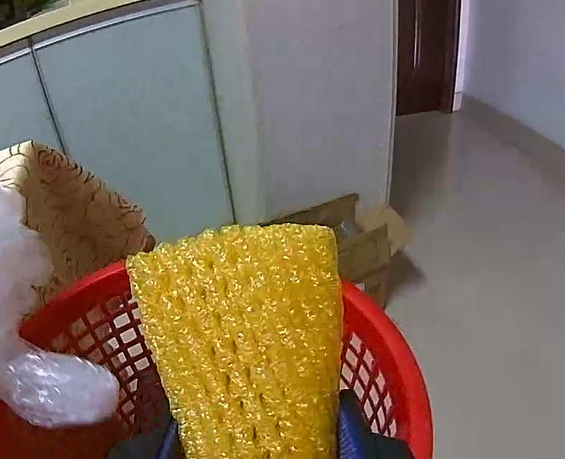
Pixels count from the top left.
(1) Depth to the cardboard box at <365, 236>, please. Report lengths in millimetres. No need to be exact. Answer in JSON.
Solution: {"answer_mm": 915}
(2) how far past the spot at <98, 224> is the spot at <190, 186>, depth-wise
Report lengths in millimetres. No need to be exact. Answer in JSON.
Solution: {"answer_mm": 660}
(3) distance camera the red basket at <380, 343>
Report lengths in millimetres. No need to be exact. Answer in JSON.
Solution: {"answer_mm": 187}
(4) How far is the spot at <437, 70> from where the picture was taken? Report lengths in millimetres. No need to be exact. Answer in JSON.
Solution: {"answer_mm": 2001}
